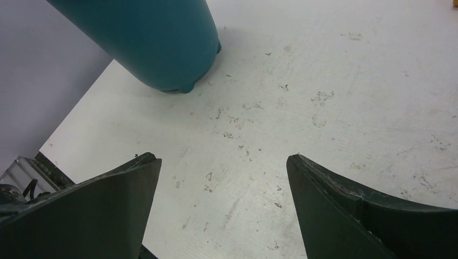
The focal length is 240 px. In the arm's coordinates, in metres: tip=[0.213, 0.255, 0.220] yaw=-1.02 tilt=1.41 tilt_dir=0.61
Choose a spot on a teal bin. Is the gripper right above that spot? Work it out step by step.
Teal bin: at (156, 34)
Spot straight below the gripper: (279, 215)
Gap right in the picture: about -0.132 m
Gap up in the picture: about 0.247 m
Picture right, in the arm's axes = (cos(yaw), sin(yaw)) = (cos(-1.02), sin(-1.02)) = (0.523, -0.852)
Picture up, in the arm's axes = (-sin(yaw), cos(yaw)) = (0.852, 0.523)
Move = gap right * picture right + gap up * picture up = -0.132 * (0.523, -0.852) + 0.247 * (0.852, 0.523) = (0.141, 0.242) m
Goal = tip + move = (0.213, 0.255) + (0.141, 0.242) = (0.354, 0.497) m
Length of the move = sqrt(0.141^2 + 0.242^2) = 0.280 m
Lined up (within 0.02 m)? 0.280 >= 0.02, so no
